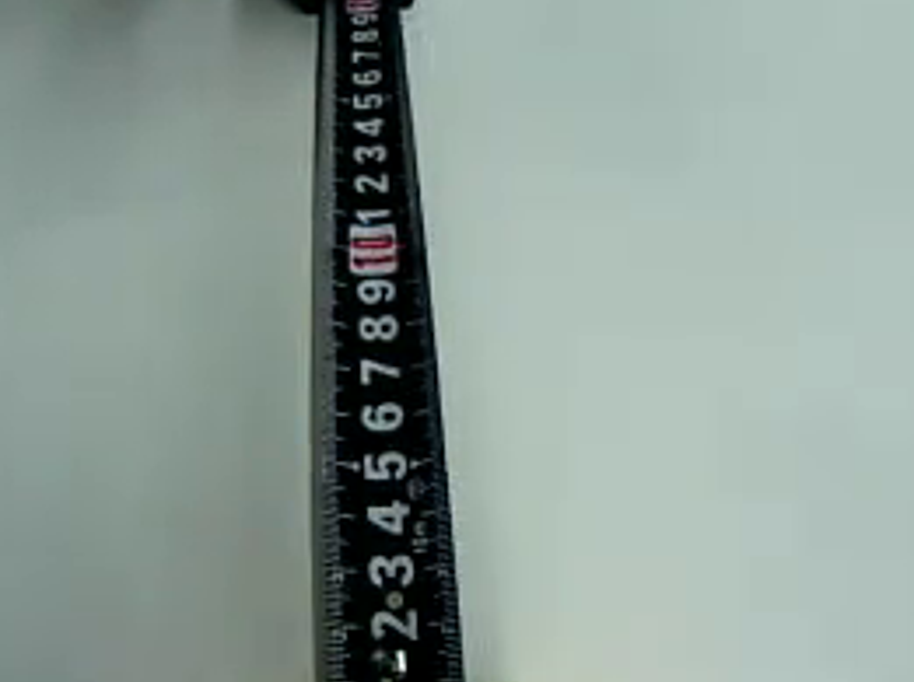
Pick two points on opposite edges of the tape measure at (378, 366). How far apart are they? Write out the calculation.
Actual span ≈ 2.2 cm
Endpoints: (316, 371), (435, 363)
Span in the image = √((435 - 316)² + (371 - 363)²) = 119 px
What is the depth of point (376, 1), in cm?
20.5
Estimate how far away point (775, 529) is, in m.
0.136
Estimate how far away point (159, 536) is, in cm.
14.6
